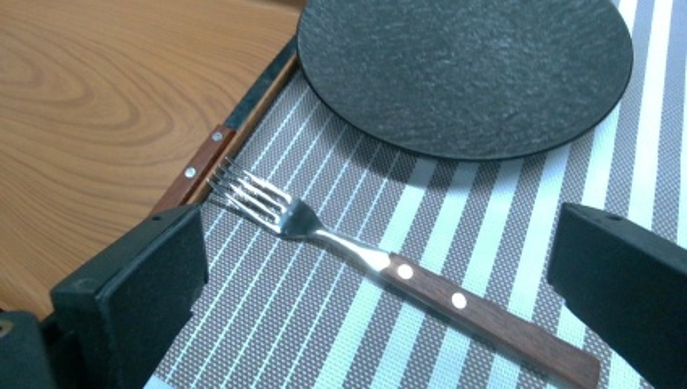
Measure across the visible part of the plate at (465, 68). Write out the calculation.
Real size ≈ 18.7 cm
Opposite edges: (307, 80), (629, 80)
Size in pixels = 629 - 307 = 322 px
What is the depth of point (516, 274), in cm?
17.6
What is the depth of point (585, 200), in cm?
19.3
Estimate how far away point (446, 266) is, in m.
0.18
